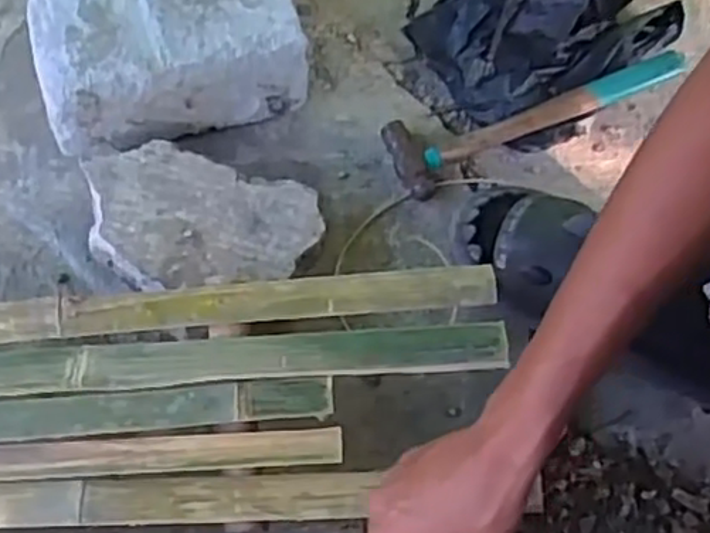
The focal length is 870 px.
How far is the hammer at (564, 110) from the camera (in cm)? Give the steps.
Edges: (399, 181), (674, 50)
Actual span across the view: about 28.6 cm
Span in pixels = sqrt((674 - 399)^2 + (181 - 50)^2) = 305 px
Distance = focal length * actual span / span in pixels = 870 * 28.6 / 305 = 81.6 cm
